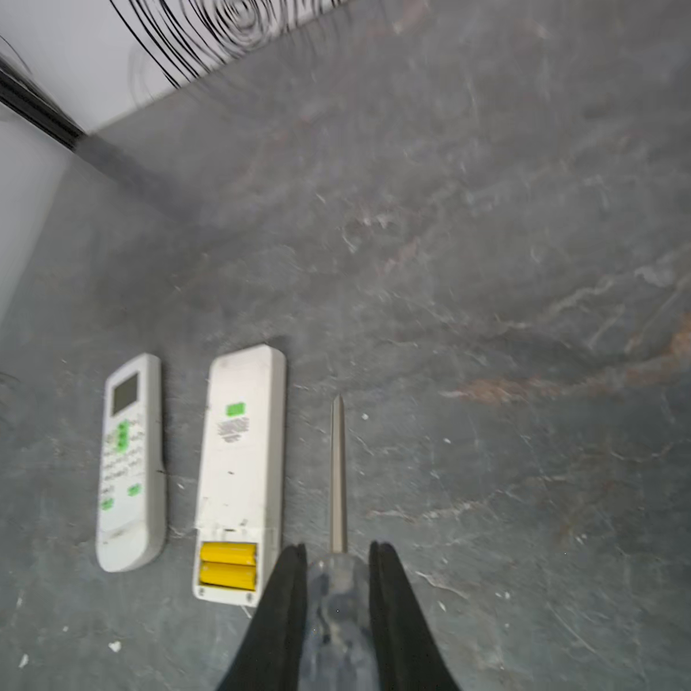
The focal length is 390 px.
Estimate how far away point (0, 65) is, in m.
0.597
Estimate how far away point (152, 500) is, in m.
0.267
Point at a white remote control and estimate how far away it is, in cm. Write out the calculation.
Pixel: (131, 478)
Endpoints: (131, 360), (131, 569)
Apparent span = 569 - 360 = 209 px
Real span ≈ 14.8 cm
Distance = focal length · real span / apparent span = 390 · 14.8 / 209 = 27.6 cm
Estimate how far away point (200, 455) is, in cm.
27.3
